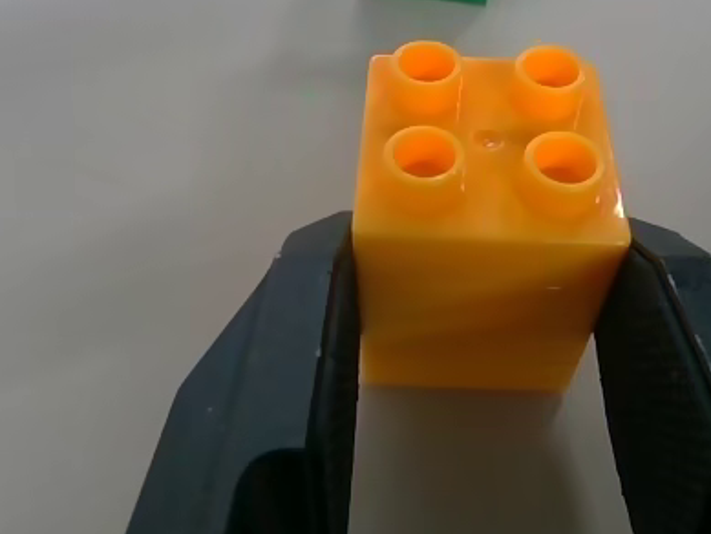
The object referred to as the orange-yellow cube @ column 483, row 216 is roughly 4.6 centimetres long.
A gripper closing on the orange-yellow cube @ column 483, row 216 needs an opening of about 3.2 centimetres.
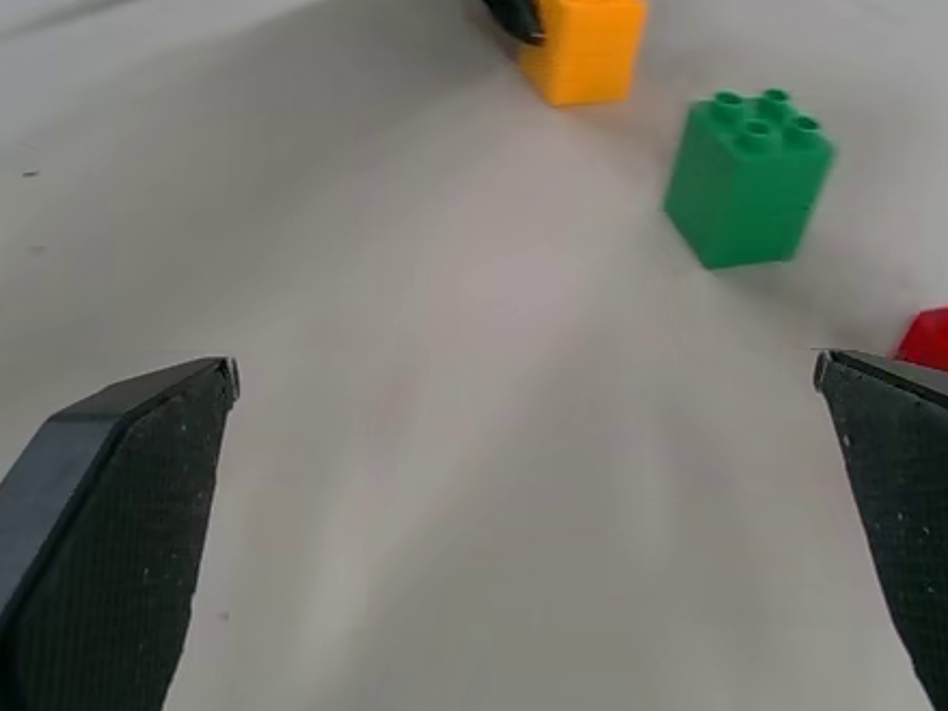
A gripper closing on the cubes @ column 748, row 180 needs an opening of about 4.0 centimetres.
